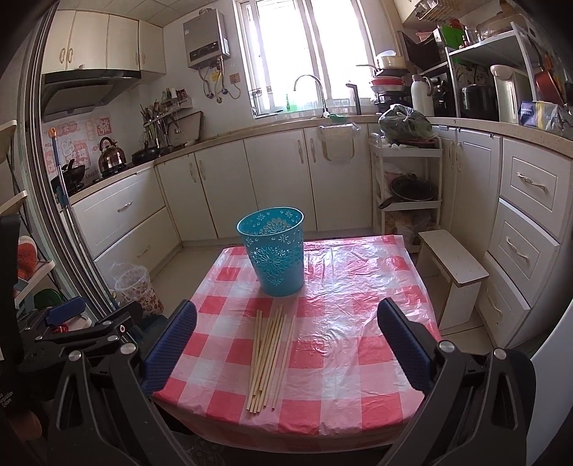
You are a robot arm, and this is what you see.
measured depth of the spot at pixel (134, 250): 1186 mm.
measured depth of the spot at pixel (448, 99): 805 mm.
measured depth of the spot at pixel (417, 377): 64 mm.
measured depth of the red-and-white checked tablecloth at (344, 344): 326 mm.
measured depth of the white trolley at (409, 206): 992 mm.
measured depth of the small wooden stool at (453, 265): 642 mm.
